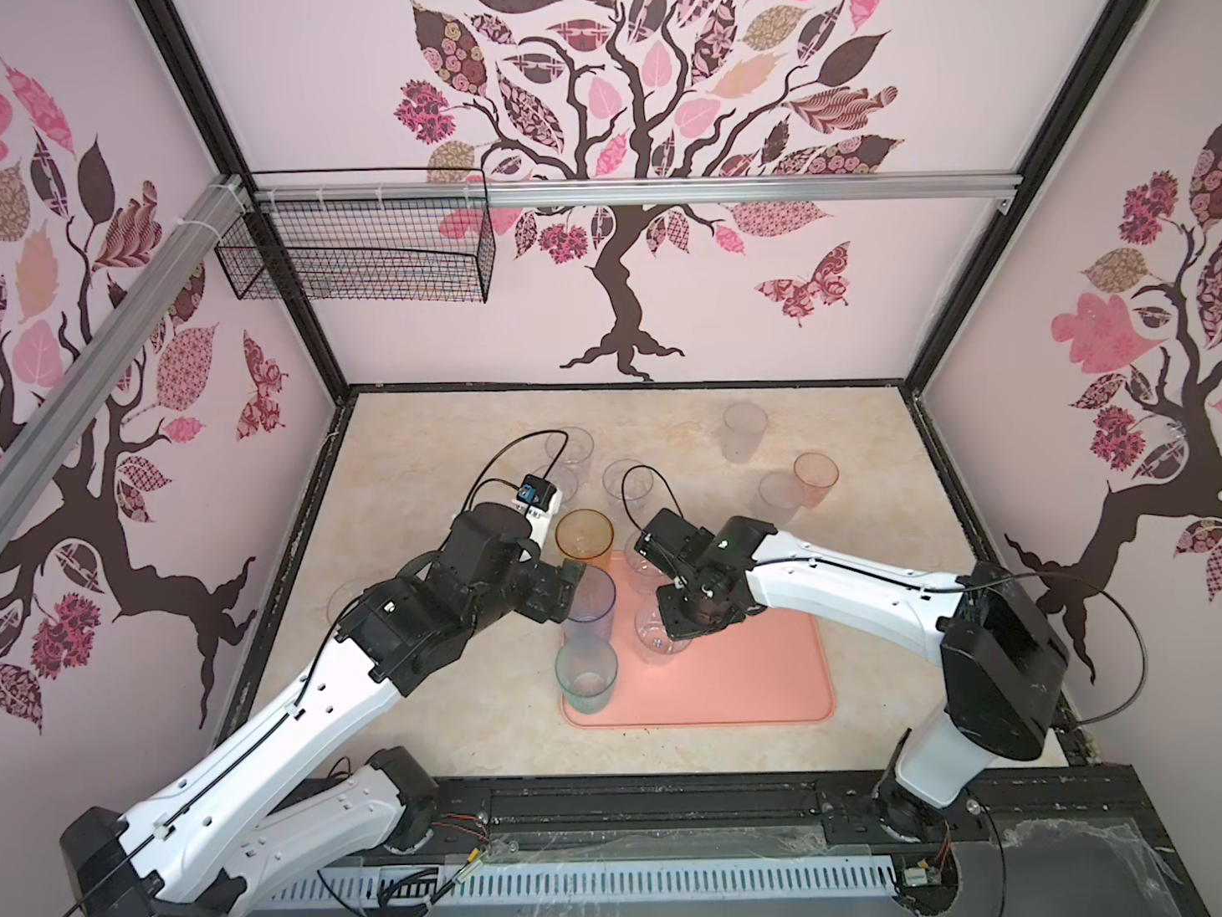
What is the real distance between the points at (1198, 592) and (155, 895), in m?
1.01
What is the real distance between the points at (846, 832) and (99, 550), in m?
0.94
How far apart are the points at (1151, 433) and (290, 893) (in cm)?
117.9
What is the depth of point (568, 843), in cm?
74.4
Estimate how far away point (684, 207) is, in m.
1.00
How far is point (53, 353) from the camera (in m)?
0.62
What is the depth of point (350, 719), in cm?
46.1
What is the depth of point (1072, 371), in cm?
86.5
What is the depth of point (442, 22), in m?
0.78
